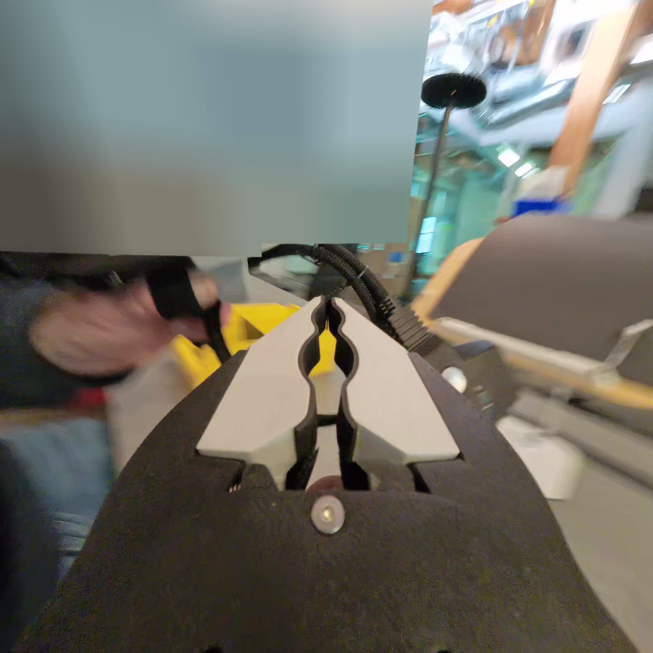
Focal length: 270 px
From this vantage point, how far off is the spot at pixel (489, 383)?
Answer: 5.9 inches
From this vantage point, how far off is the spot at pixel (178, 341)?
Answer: 20.6 inches
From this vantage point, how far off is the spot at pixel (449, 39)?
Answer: 98.8 inches
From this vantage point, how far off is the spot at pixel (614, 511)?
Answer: 13.7 inches
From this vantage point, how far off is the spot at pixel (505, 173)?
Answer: 149.9 inches
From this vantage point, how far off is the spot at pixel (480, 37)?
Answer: 110.2 inches
